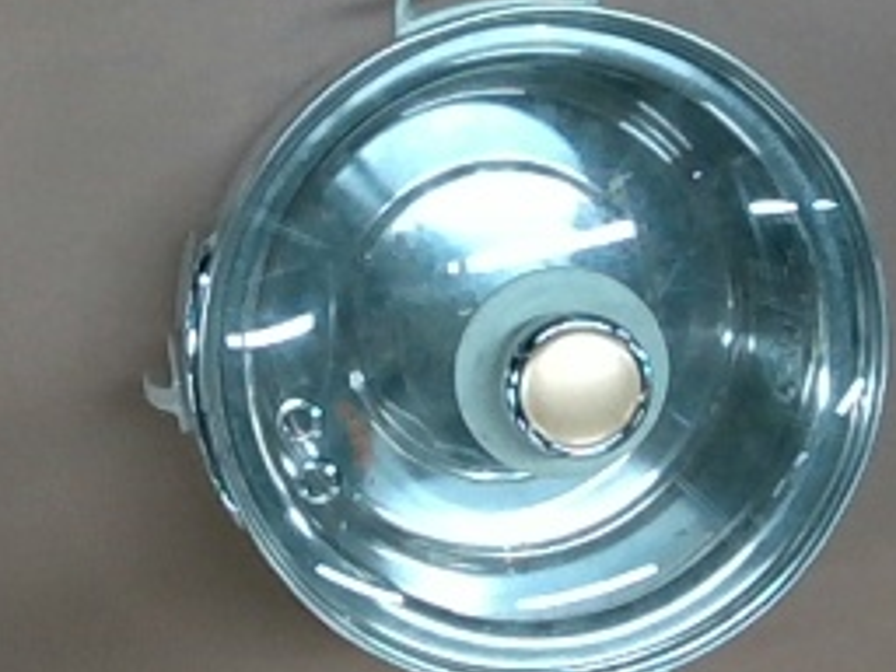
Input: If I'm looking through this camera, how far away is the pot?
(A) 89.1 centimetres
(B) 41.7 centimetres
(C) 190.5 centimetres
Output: B
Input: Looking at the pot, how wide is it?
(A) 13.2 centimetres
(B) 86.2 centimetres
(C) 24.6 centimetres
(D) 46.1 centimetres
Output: C
